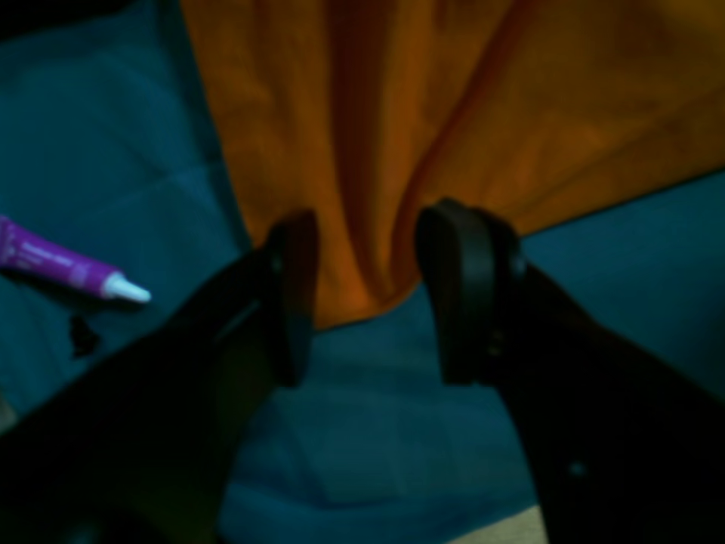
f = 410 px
### Measure pixel (711, 177) to pixel (183, 52), straight line. [metres] Leave out the unit.
0.208

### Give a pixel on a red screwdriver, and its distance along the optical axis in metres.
no red screwdriver visible

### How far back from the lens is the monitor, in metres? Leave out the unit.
no monitor visible

### Locate the purple tube and estimate the distance from the camera (metres).
(63, 261), 0.193 m

